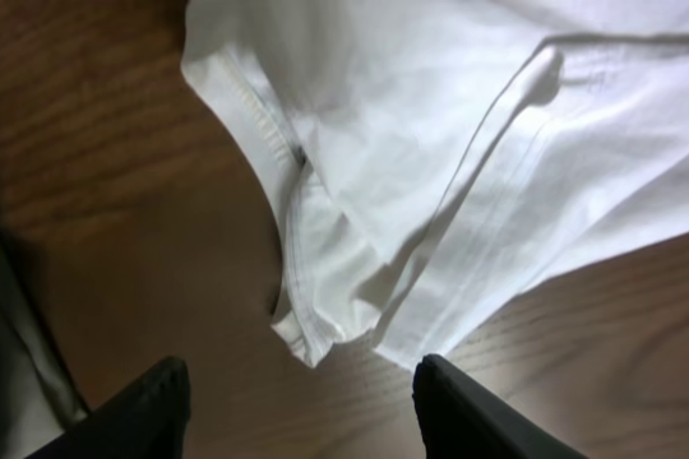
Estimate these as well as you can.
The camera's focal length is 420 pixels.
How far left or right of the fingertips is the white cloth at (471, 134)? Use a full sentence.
The horizontal offset in the image from the tool tip to the white cloth is 84 millimetres right.

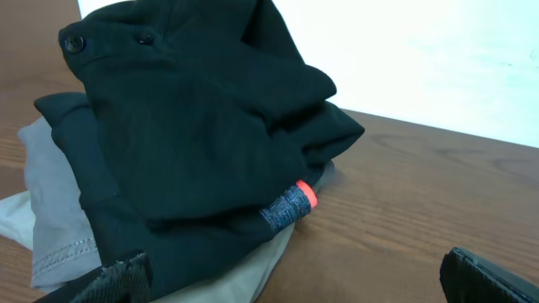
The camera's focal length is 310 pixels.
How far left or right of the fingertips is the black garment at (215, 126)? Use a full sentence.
The horizontal offset in the image from the tool tip to the black garment at (215, 126) is 50 millimetres left.

